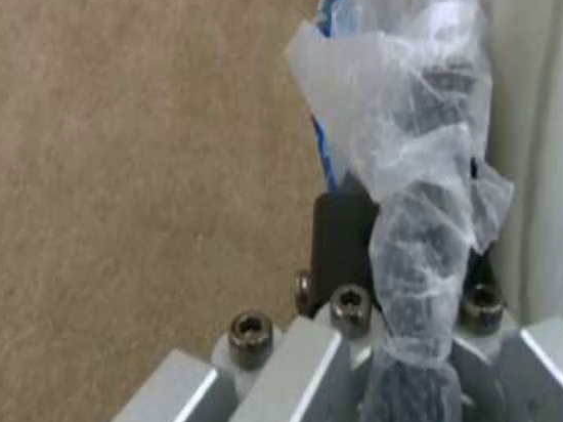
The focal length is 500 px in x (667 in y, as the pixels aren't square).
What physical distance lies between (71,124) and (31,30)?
108 millimetres

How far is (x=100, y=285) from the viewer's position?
0.464 meters

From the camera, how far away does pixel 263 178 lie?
513 millimetres

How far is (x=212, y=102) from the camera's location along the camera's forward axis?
1.785 ft

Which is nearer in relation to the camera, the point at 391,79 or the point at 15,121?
the point at 391,79

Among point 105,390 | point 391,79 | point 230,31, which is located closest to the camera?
point 391,79

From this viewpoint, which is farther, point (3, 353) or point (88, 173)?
point (88, 173)

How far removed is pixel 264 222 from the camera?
0.496m

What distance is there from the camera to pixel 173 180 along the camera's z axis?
507mm

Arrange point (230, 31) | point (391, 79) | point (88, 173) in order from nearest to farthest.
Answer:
point (391, 79) → point (88, 173) → point (230, 31)

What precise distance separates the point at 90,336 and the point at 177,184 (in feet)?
0.426

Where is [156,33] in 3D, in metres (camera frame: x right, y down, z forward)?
(-0.139, -0.150, 0.575)

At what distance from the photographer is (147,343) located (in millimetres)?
448

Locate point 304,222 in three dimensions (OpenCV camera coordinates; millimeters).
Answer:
(25, 8, 496)

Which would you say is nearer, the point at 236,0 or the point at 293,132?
the point at 293,132

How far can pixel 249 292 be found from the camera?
0.468 meters

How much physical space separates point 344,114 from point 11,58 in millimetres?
525

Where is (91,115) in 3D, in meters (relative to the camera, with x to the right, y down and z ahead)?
(-0.191, -0.074, 0.529)

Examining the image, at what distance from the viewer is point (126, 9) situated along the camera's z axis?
585 mm

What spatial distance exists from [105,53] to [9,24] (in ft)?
0.349

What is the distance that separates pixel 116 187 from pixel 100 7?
0.599 ft

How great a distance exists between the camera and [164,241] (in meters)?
0.483

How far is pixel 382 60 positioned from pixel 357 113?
1.2 centimetres
